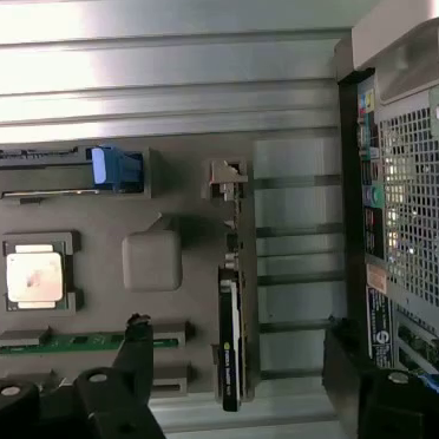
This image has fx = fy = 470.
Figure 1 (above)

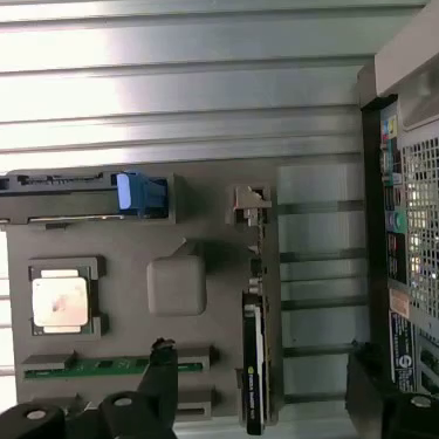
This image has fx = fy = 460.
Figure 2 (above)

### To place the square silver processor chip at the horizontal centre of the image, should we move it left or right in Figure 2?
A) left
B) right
B)

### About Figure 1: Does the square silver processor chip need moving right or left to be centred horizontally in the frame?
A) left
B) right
B)

